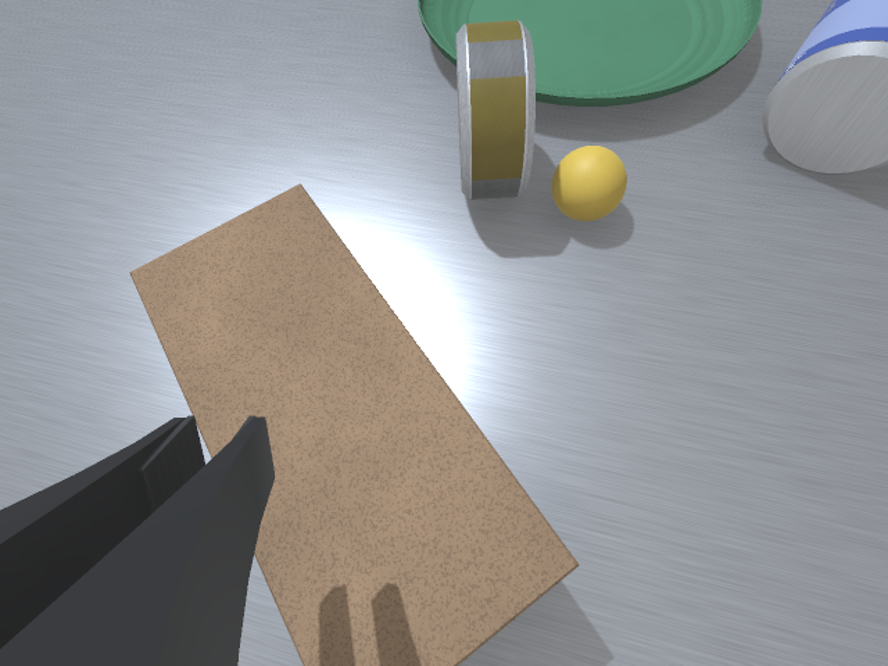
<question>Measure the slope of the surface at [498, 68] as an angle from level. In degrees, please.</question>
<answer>23 deg</answer>
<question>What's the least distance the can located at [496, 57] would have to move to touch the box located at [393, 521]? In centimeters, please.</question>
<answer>7.3 centimetres</answer>
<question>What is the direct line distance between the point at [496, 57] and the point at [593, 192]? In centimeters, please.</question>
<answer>8.0 centimetres</answer>
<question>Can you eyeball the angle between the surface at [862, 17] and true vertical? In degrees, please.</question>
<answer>57 deg</answer>
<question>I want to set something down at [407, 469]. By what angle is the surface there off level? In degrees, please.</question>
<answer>0 deg</answer>
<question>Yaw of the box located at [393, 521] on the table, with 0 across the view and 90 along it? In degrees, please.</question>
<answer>56 deg</answer>
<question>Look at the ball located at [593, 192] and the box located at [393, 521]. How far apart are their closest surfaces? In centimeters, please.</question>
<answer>11.6 centimetres</answer>
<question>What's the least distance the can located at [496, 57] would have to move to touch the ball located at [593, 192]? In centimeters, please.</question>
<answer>1.5 centimetres</answer>
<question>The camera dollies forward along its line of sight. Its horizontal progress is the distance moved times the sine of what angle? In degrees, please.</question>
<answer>26 deg</answer>
